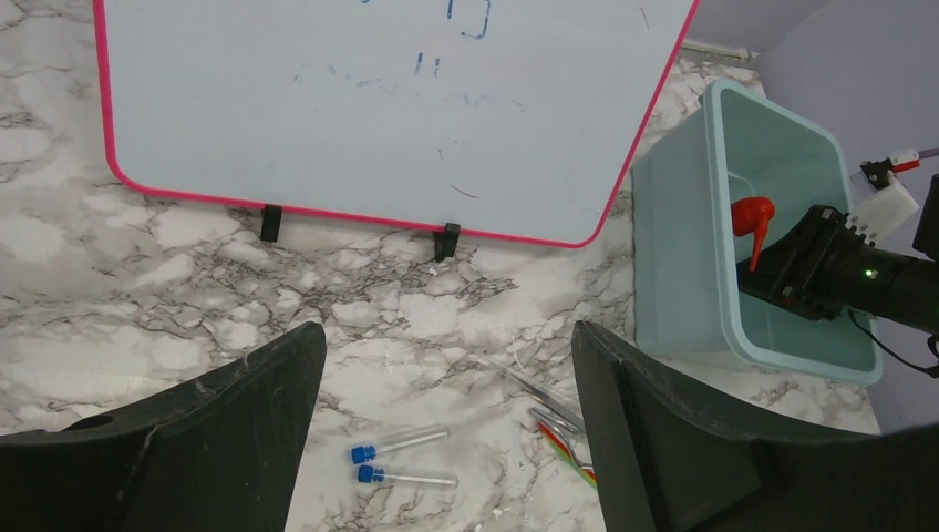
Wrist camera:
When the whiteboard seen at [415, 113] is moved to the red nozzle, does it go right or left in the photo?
Right
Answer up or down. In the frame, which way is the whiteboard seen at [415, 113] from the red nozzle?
Up
